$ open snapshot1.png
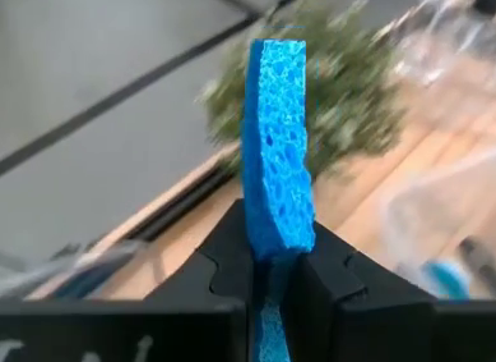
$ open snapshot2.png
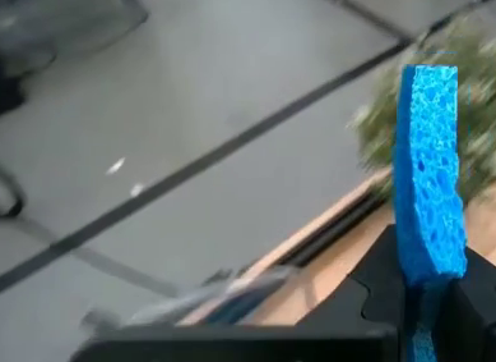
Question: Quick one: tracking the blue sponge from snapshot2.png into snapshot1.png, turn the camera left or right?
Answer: left

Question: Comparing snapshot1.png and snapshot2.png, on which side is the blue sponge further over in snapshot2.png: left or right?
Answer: right

